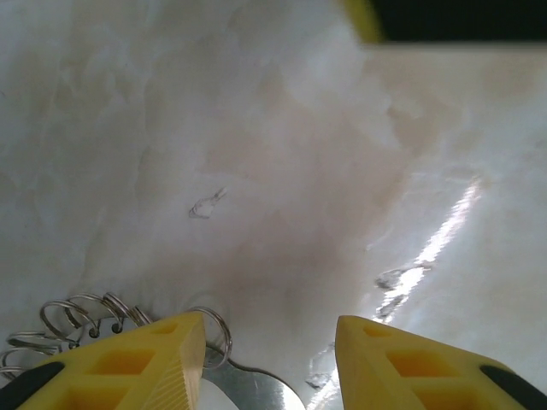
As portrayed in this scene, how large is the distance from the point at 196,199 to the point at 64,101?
0.062 metres

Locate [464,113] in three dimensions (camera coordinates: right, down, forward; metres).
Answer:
(0.068, -0.033, 0.116)

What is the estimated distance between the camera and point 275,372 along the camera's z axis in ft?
0.422

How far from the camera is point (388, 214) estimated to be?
0.121 m

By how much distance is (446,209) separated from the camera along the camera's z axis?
119mm

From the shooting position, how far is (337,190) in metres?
0.121

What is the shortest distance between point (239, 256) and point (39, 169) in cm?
8.4

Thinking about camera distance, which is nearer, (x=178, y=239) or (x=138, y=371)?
(x=138, y=371)

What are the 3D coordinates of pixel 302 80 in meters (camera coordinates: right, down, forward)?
(0.012, -0.045, 0.119)

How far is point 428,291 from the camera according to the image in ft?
0.400

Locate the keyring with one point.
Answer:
[249, 387]

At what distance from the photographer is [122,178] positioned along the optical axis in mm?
126

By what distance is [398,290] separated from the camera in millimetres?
123

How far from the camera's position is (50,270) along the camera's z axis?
0.131 m

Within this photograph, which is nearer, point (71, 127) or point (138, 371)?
point (138, 371)

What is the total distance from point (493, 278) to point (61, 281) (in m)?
0.163

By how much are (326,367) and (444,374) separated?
0.069 m
